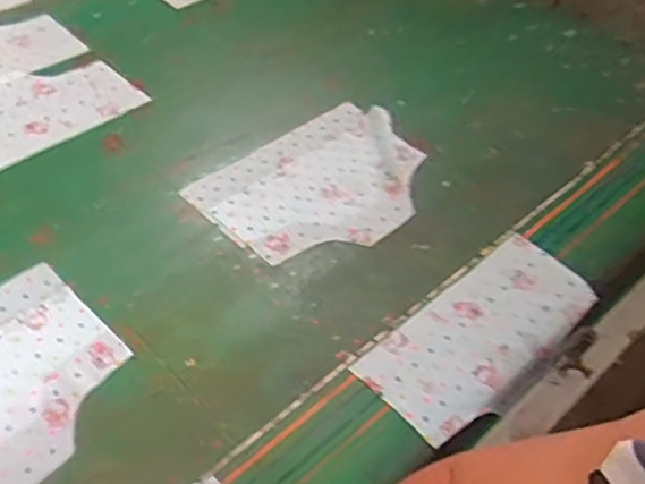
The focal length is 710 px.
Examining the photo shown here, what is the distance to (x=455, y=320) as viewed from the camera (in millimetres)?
860

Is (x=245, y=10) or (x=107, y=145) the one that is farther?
(x=245, y=10)

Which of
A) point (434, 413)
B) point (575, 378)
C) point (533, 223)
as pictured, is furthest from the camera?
point (533, 223)

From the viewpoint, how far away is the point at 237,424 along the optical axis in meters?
0.700

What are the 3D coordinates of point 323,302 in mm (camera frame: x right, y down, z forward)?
(-2, 70, 834)

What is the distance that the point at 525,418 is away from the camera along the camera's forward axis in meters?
0.808

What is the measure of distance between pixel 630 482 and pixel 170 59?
990mm

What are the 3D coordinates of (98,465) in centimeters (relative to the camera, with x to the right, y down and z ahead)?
(-21.4, 21.3, 64.0)

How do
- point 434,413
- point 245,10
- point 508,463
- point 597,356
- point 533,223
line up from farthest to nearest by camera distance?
point 245,10
point 533,223
point 597,356
point 434,413
point 508,463

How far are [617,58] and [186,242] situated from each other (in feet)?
2.749

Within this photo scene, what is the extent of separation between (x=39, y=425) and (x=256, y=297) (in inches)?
11.19

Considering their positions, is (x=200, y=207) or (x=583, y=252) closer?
(x=200, y=207)

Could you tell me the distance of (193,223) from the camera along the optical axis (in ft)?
2.871

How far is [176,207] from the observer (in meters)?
0.885

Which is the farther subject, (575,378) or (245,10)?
(245,10)

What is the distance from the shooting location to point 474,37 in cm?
135.8

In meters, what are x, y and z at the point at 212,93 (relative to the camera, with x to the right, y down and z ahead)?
(-0.172, -0.228, 1.094)

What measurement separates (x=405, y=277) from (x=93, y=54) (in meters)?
0.600

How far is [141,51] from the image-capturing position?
1.116m

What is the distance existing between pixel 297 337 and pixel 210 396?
0.418 feet

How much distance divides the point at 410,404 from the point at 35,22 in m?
0.847

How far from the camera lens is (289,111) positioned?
113.2 cm

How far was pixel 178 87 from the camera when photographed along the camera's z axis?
1.073m
